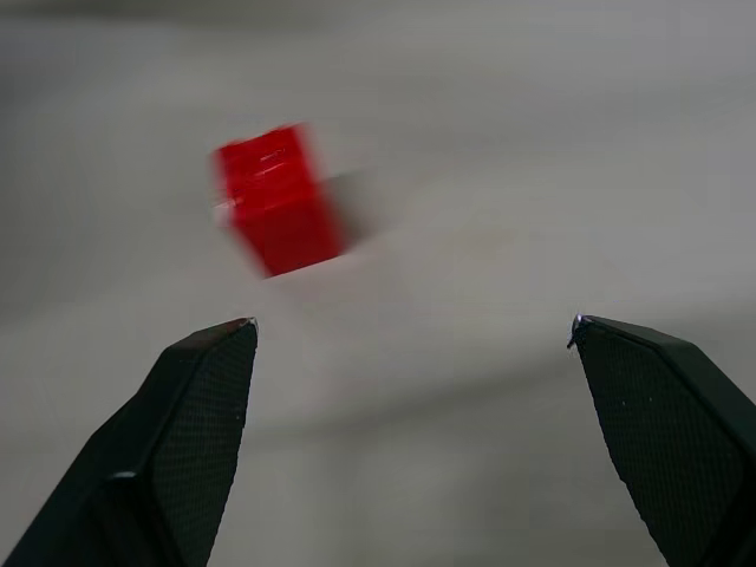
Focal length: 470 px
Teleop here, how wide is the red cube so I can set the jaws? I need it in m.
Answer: 0.027 m.
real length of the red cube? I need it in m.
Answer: 0.042 m.
